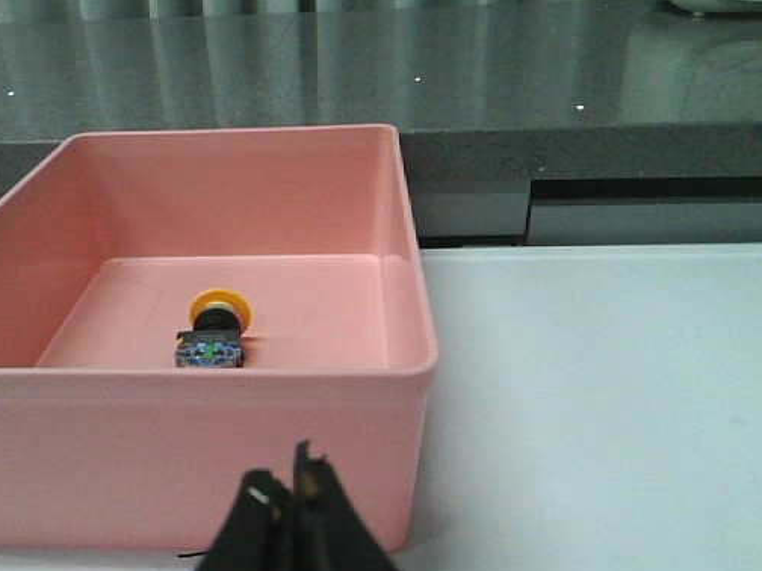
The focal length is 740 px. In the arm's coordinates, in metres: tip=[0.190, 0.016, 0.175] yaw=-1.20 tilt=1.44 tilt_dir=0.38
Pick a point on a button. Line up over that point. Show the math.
Button: pixel (213, 331)
Where the gripper would land: below the image
Error right in the image ≈ -0.051 m
Error up in the image ≈ 0.291 m
Image right, in the arm's axes = (cos(yaw), sin(yaw)) = (cos(-1.20), sin(-1.20)) = (0.362, -0.932)
Image up, in the arm's axes = (-sin(yaw), cos(yaw)) = (0.932, 0.362)
Move = error right * image right + error up * image up = -0.051 * (0.362, -0.932) + 0.291 * (0.932, 0.362) = (0.253, 0.153) m
Target = tip + move = (0.190, 0.016) + (0.253, 0.153) = (0.443, 0.169) m
Distance to move = sqrt(0.253^2 + 0.153^2) = 0.296 m
Lined up already (within 0.02 m)? 0.296 >= 0.02, so no
